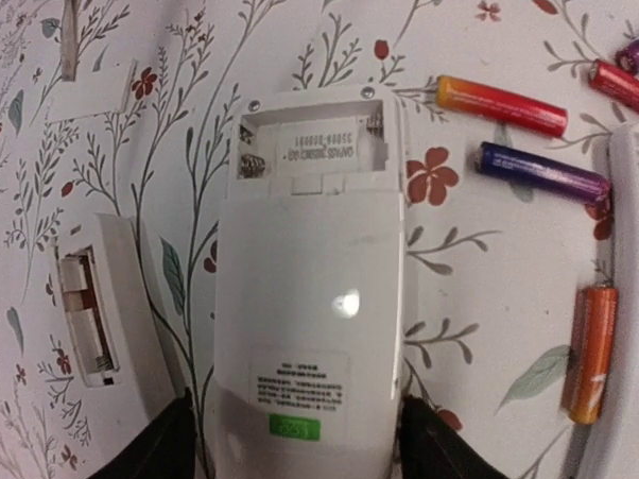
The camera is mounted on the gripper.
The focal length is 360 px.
The horizontal and vertical correction to target the purple battery at x=507, y=164 is six centimetres to the right and seven centimetres up.
Pointing the fingers straight at the red-orange battery at x=600, y=298 calls for a shift of nine centimetres to the right and four centimetres up.
The remaining forward travel before the fingers are even with the purple battery at x=507, y=164 is three centimetres.
